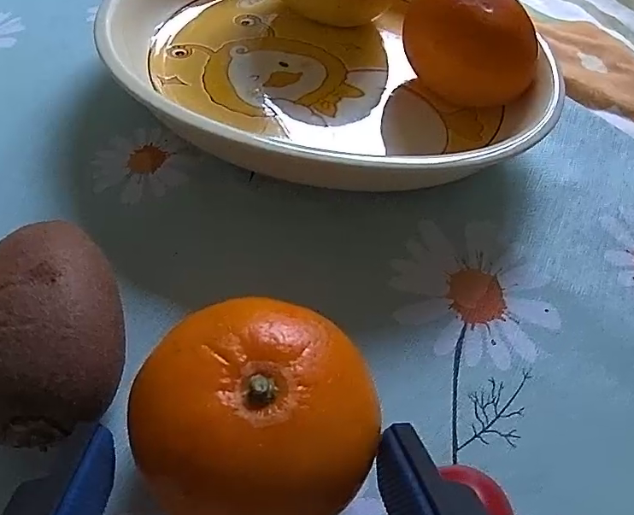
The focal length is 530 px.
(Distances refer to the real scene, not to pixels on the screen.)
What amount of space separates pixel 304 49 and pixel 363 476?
19.3 centimetres

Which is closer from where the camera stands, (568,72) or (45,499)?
(45,499)

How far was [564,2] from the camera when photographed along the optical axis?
2.493 ft

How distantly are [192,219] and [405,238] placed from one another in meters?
0.07

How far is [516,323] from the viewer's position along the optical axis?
17.0 cm

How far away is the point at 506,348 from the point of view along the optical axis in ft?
0.54

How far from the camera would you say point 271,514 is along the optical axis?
9.4 centimetres

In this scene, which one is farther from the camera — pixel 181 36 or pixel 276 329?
pixel 181 36

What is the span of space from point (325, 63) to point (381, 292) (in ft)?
0.38

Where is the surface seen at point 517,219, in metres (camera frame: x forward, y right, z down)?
(0.197, 0.079, -0.016)

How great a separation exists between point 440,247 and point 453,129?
0.06 metres

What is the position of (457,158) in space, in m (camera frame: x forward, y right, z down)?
(0.158, 0.044, -0.031)

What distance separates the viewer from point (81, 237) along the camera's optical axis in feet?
0.44

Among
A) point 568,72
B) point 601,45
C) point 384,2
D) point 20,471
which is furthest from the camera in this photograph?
point 601,45

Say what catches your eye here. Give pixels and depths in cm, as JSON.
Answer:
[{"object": "kiwi", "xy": [37, 332], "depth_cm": 10.9}, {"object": "large orange", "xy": [253, 418], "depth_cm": 9.5}]

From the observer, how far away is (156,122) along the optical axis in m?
0.20

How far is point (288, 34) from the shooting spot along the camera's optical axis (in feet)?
0.79

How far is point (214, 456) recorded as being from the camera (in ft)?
0.30
